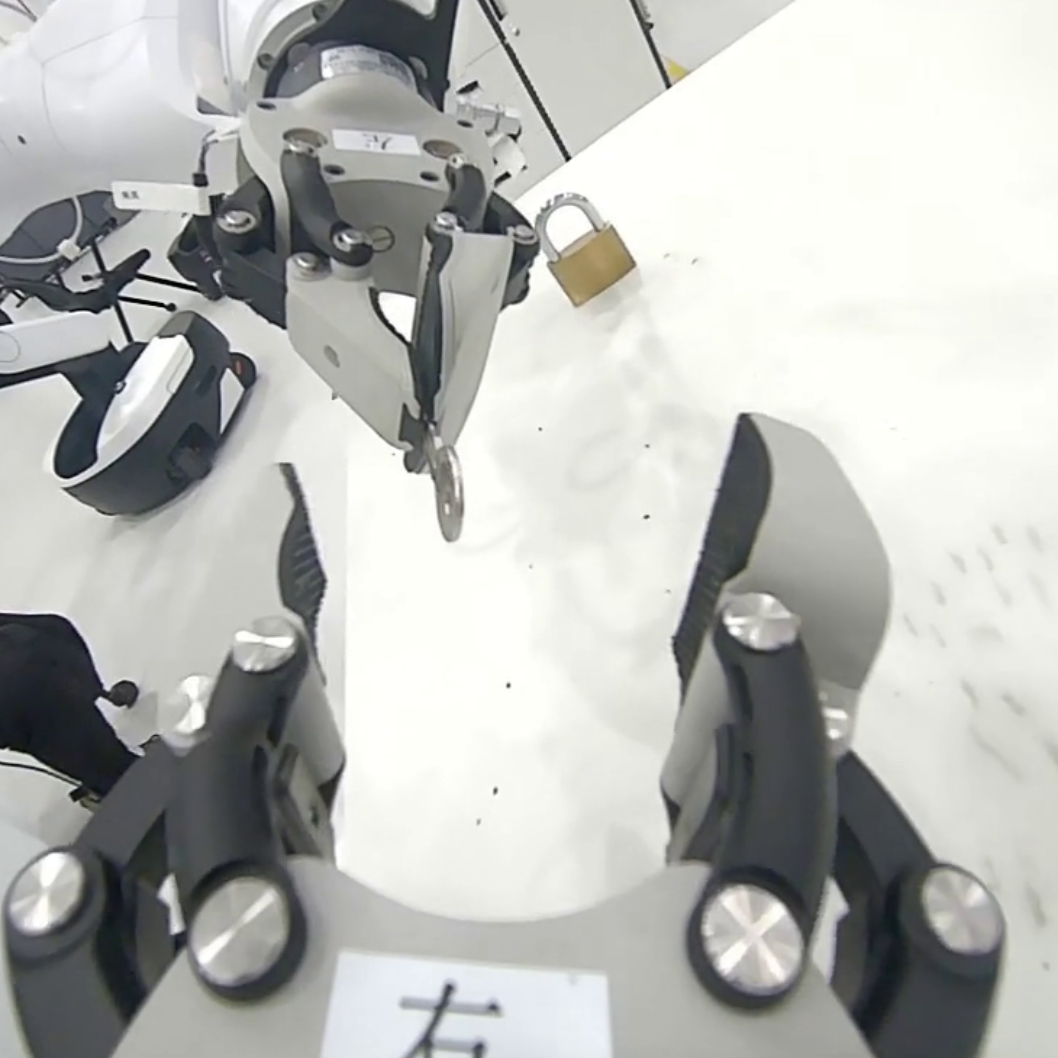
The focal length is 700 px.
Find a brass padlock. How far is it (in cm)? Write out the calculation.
Location: (597, 260)
Edge pixels: (547, 265), (608, 225)
Apparent size = sqrt((608 - 547)^2 + (265 - 225)^2) = 73 px
Actual size ≈ 4.1 cm
Distance = focal length * actual size / apparent size = 700 * 4.1 / 73 = 39.3 cm
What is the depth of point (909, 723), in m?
0.191
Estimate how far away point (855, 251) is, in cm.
31.9
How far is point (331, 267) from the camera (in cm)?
17.5
